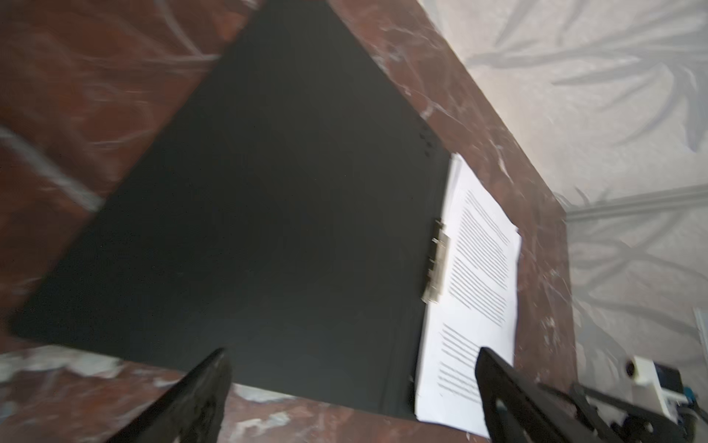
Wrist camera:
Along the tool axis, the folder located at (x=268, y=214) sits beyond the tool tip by 0.103 m.
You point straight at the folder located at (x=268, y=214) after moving 0.059 m to the left and 0.010 m up.
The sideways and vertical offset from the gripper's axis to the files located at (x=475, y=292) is 0.175 m to the right and 0.152 m down.
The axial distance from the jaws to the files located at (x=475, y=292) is 0.205 m.
